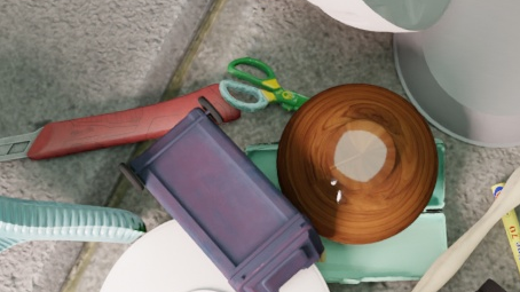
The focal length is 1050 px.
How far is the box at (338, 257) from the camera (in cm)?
97.3
